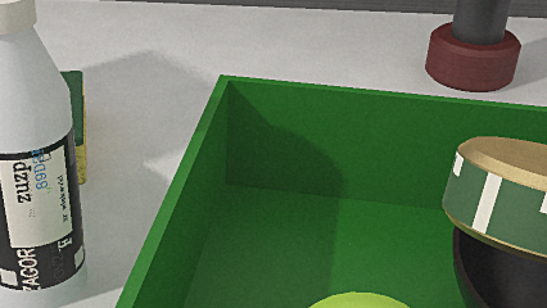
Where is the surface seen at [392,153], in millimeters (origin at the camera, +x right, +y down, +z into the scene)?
(69, 0, 469)

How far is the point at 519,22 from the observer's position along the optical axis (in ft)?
2.54

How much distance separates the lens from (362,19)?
29.98 inches

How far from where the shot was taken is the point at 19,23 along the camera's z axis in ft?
1.06

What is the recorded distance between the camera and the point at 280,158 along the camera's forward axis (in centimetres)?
48.0

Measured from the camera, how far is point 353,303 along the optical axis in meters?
0.30

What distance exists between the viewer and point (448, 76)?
0.63 m

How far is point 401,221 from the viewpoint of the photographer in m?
0.47

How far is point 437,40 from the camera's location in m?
0.64

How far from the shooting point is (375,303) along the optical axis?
30.1 cm
